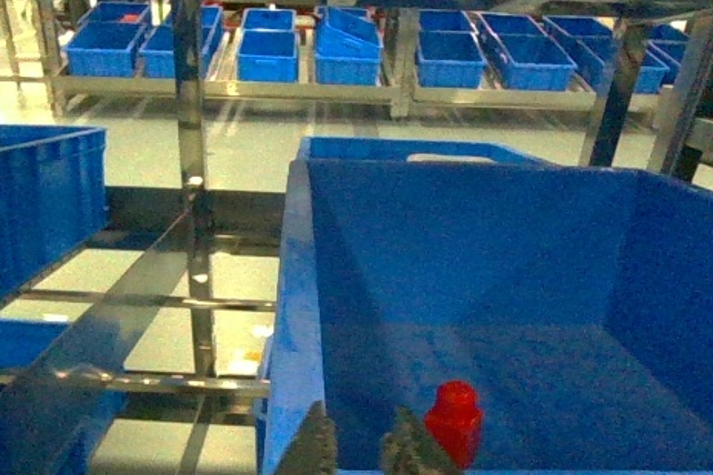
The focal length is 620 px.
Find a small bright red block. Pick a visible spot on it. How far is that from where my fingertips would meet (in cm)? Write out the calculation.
Where the fingertips would meet: pixel (356, 422), depth ≈ 10.1 cm
Small bright red block: pixel (457, 423), depth ≈ 39.8 cm
Ahead = object depth - fingertip depth = 39.8 - 10.1 = 29.7 cm
Right of the fingertips ≈ 9.1 cm
Down from the fingertips ≈ 6.8 cm
Total distance = sqrt(ahead^2 + right^2 + down^2) = sqrt(29.7^2 + 9.1^2 + 6.8^2) = 31.8 cm
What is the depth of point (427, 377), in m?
0.539
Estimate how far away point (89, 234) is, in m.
0.970
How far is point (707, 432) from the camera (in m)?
0.474
